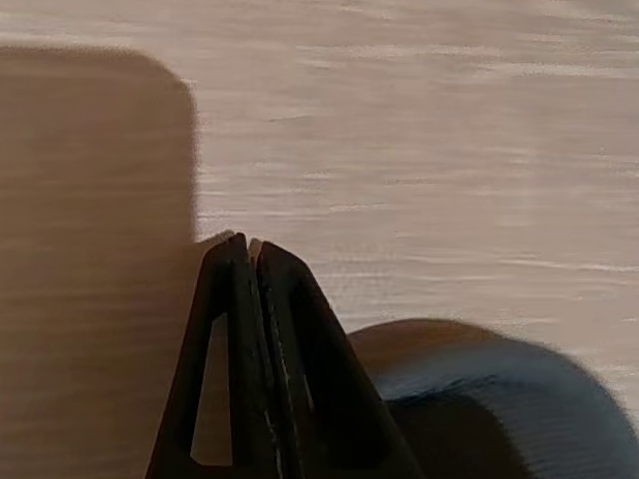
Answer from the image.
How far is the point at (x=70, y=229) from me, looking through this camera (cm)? 10.5cm or so.
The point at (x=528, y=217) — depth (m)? The depth is 0.138m.
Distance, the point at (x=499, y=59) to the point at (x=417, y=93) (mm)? Looks like 18mm.
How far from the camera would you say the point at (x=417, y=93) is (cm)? Close to 12.6cm.
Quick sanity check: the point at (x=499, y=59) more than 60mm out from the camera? yes
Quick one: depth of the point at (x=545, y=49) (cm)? I'd estimate 13.8cm.
